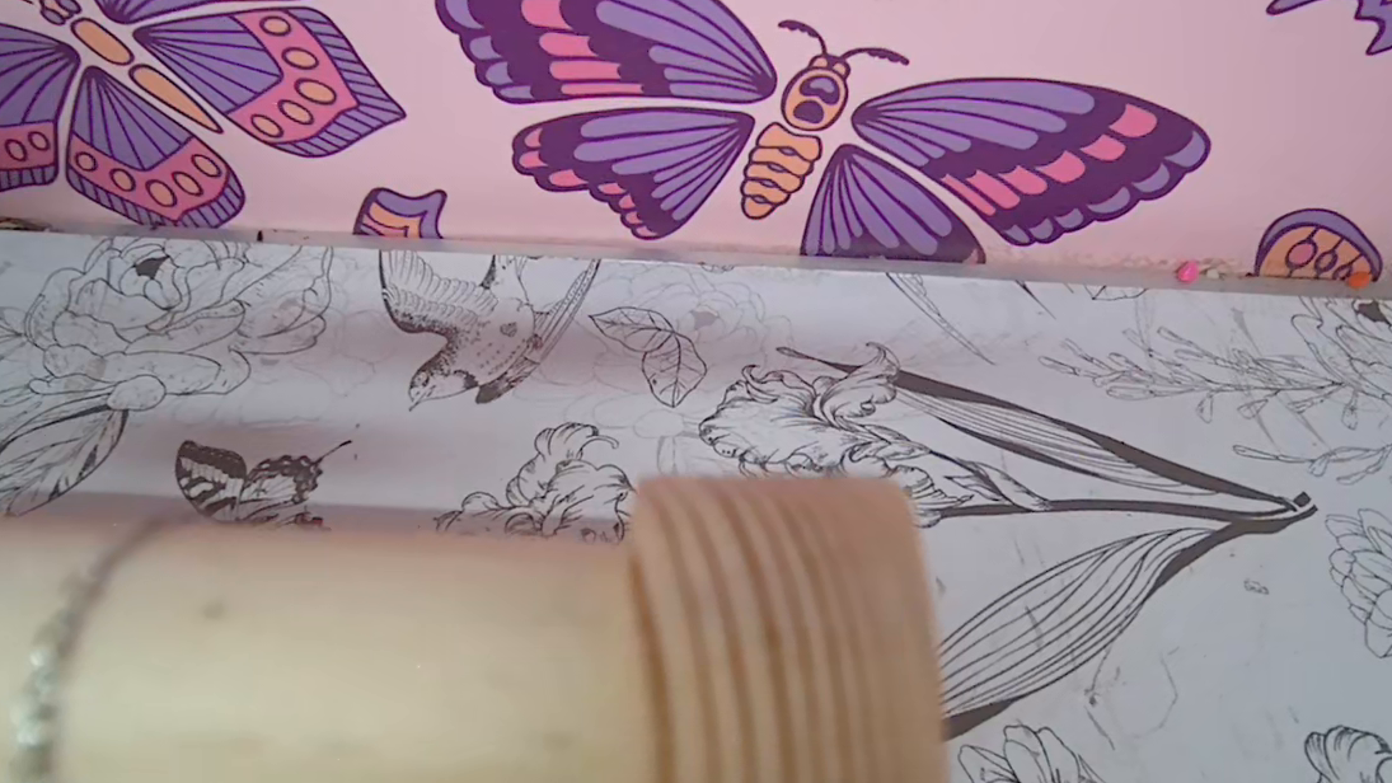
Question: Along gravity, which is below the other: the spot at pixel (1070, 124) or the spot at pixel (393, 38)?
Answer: The spot at pixel (1070, 124)

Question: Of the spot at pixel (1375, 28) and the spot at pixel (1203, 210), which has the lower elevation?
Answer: The spot at pixel (1203, 210)

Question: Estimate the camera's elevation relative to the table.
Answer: 29.1 cm

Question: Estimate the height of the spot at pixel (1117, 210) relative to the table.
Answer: 1.8 cm

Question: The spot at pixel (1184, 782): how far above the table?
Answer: 0.0 cm

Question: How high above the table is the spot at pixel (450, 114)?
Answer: 5.2 cm

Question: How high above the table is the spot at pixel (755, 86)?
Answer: 7.3 cm

